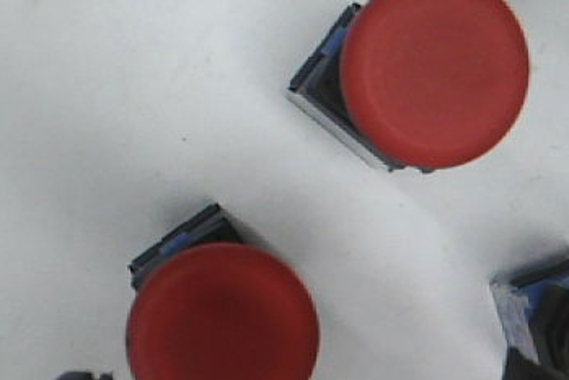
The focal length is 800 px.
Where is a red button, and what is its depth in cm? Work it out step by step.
Pixel: (222, 326)
Opposite edges: (127, 338), (318, 338)
Apparent span = 318 − 127 = 191 px
Physical span ≈ 3.8 cm
Distance = focal length × physical span ÷ apparent span = 800 × 3.8 ÷ 191 = 15.9 cm
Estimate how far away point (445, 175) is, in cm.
23.9
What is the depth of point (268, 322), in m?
0.159
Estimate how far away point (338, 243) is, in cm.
23.6
